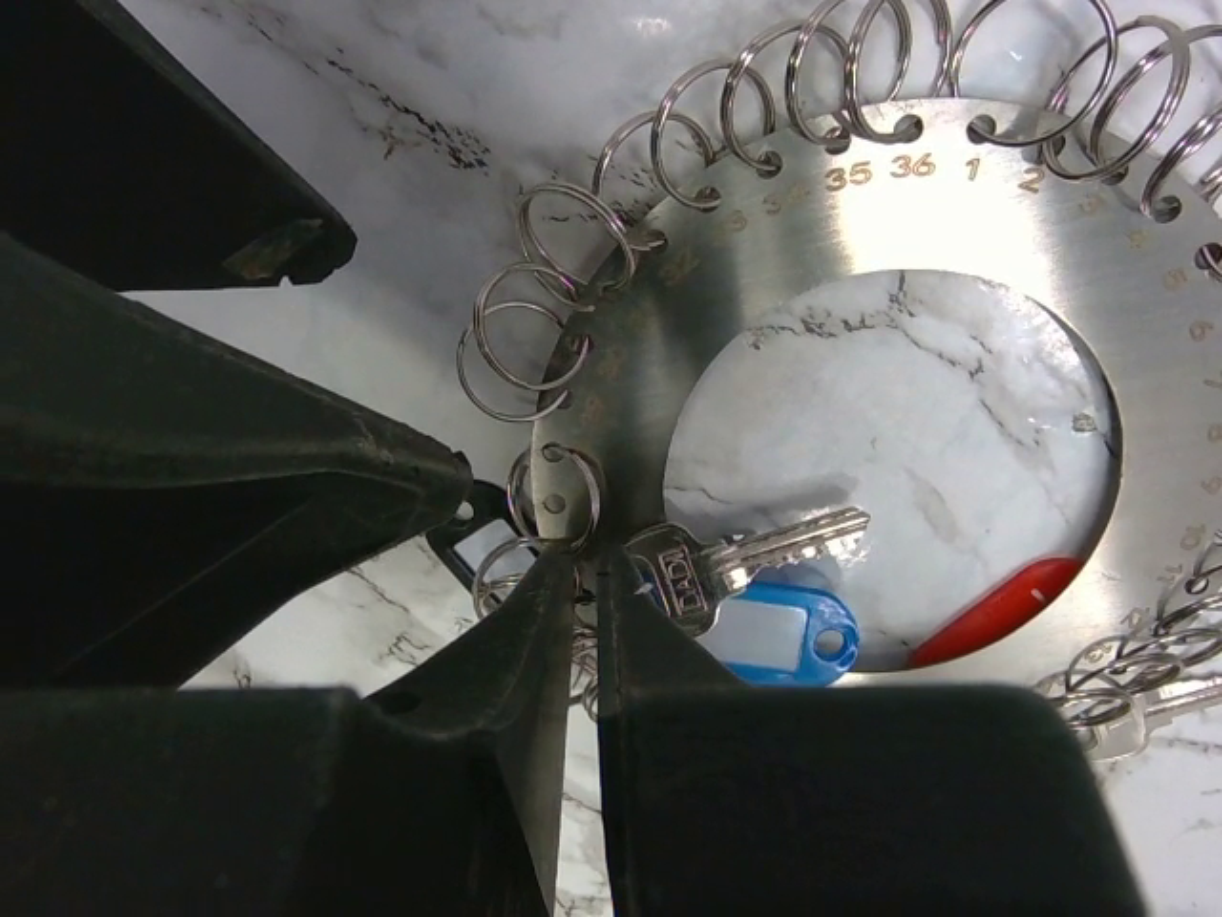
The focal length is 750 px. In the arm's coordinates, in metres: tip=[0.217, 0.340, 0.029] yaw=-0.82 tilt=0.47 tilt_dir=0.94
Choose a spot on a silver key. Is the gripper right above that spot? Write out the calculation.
Silver key: pixel (694, 574)
Spot straight below the gripper: (590, 542)
Gap right in the image ~ 0.022 m
Gap up in the image ~ -0.006 m
Image right, in the arm's axes = (cos(yaw), sin(yaw)) = (cos(-0.82), sin(-0.82)) = (0.682, -0.731)
Image up, in the arm's axes = (-sin(yaw), cos(yaw)) = (0.731, 0.682)
Move = gap right * image right + gap up * image up = 0.022 * (0.682, -0.731) + (-0.006) * (0.731, 0.682) = (0.011, -0.020) m
New position = tip + move = (0.217, 0.340) + (0.011, -0.020) = (0.228, 0.320) m
Length of the move = sqrt(0.011**2 + (-0.020)**2) = 0.023 m
Lined up (within 0.02 m)? 0.023 >= 0.02, so no
